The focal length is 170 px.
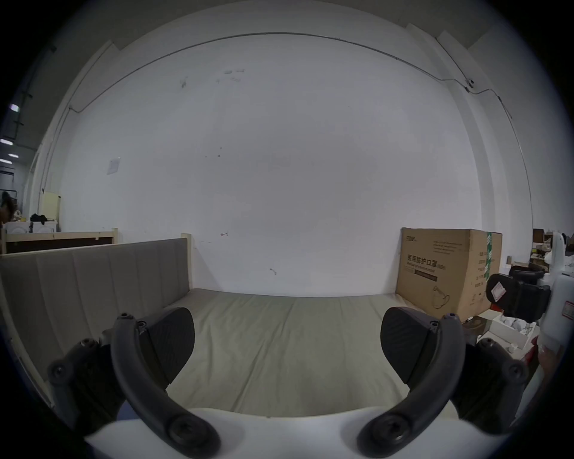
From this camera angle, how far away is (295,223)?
1082 millimetres

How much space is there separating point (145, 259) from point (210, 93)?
4.597ft

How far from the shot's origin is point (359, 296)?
1.06 metres

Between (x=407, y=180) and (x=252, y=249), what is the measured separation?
1.27 m

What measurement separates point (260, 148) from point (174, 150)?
2.355 ft

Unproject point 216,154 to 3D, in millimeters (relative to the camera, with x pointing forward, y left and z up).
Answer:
(1070, 507, 542)

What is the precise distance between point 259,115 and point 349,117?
68.6 cm

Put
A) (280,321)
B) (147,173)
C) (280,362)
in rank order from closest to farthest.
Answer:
(280,362)
(280,321)
(147,173)

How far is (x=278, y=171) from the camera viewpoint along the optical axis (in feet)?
3.53

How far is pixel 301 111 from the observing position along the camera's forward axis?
3.517ft

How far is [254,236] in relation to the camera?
1.08 metres

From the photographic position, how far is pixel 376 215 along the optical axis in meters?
1.09

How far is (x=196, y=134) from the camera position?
3.497ft

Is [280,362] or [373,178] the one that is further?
[373,178]

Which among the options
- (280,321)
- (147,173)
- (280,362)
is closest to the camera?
(280,362)

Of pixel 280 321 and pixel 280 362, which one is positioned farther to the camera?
pixel 280 321

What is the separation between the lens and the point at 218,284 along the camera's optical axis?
1078mm

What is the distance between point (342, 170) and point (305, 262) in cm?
67.8

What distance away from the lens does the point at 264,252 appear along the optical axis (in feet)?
3.55

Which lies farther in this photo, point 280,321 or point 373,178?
point 373,178

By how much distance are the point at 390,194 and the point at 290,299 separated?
3.353ft

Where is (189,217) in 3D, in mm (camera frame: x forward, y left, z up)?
(1072, 693, 87)

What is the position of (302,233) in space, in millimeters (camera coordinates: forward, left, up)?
(1084, -96, -23)
